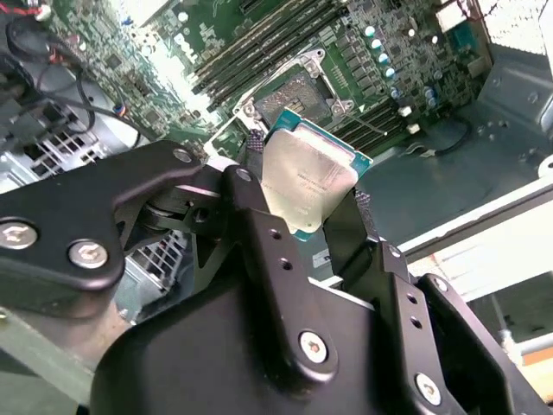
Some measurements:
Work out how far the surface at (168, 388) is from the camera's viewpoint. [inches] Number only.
2.0

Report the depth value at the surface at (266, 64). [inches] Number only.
12.2

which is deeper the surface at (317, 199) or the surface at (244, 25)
surface at (244, 25)

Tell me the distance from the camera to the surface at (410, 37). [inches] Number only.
11.7

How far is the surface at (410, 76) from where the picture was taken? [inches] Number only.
12.5

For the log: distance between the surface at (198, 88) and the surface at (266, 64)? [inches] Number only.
2.7

